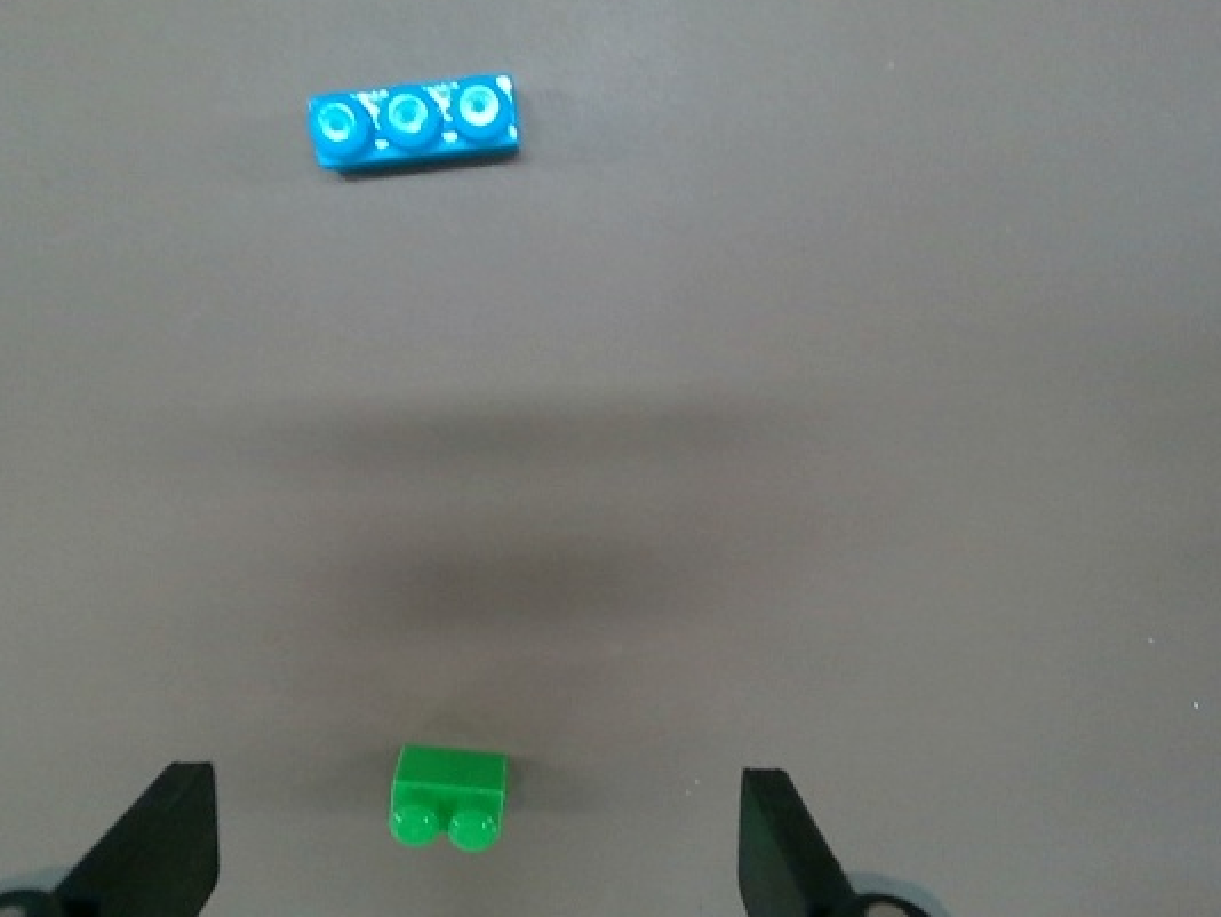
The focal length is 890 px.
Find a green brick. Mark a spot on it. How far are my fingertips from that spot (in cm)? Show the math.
Where the fingertips would meet: at (481, 786), depth: about 16.4 cm
Green brick: at (449, 796), depth: about 48.8 cm
Ahead = object depth - fingertip depth = 48.8 - 16.4 = 32.4 cm
Right of the fingertips: about -3.8 cm
Down from the fingertips: about 12.8 cm
Total distance = sqrt(ahead^2 + right^2 + down^2) = sqrt(32.4^2 + (-3.8)^2 + 12.8^2) = 35.0 cm
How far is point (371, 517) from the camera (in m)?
0.492
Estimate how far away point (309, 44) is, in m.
0.432
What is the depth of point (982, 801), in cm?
54.1
